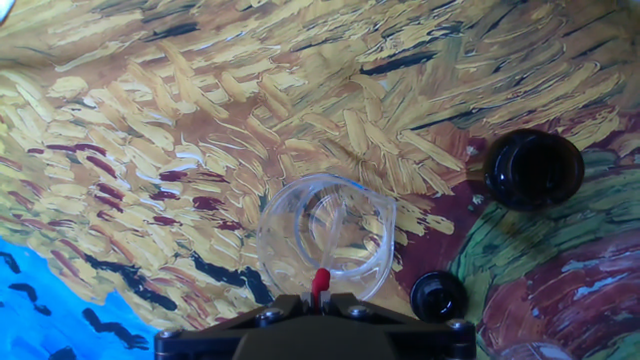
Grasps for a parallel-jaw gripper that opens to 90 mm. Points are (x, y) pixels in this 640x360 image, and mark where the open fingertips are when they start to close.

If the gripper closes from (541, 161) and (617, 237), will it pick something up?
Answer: No

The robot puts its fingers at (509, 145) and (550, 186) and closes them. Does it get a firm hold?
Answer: No

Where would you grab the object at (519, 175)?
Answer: [[521, 114], [525, 227]]

